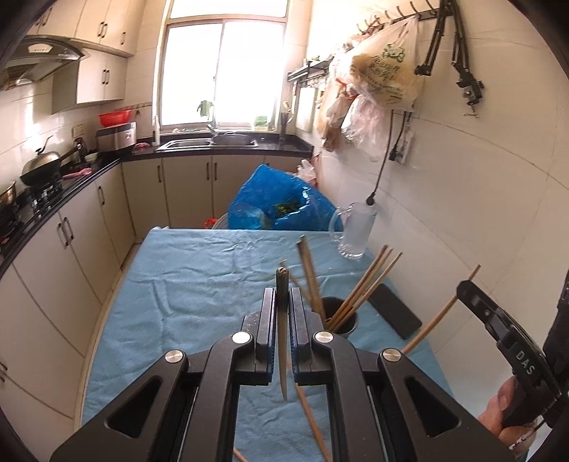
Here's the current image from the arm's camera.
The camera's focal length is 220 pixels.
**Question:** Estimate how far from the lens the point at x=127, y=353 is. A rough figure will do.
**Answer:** Approximately 29 centimetres

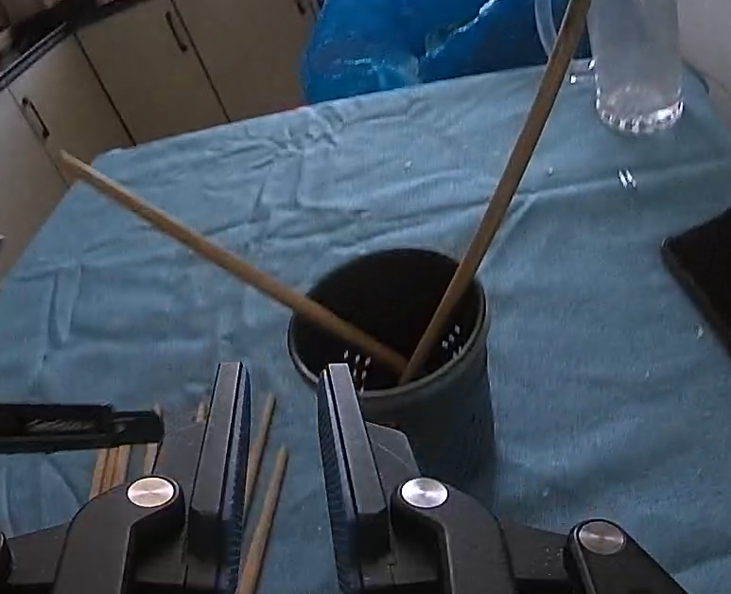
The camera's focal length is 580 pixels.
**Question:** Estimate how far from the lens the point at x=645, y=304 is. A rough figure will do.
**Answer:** Approximately 32 centimetres

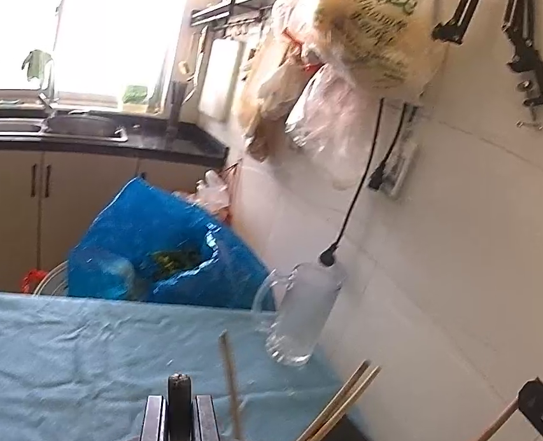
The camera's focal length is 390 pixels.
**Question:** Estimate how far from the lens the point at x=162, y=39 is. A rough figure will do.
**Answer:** Approximately 185 centimetres

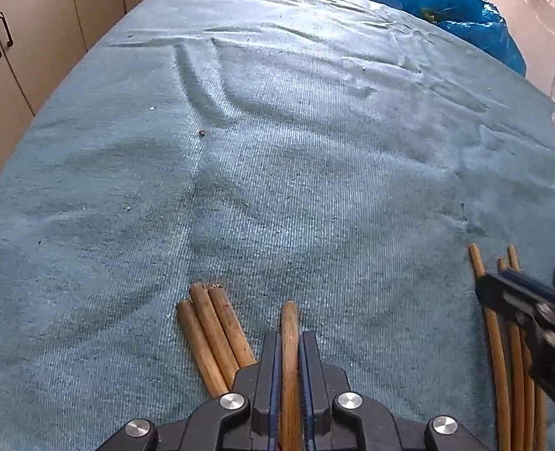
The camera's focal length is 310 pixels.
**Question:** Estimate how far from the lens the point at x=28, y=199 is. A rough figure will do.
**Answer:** Approximately 13 centimetres

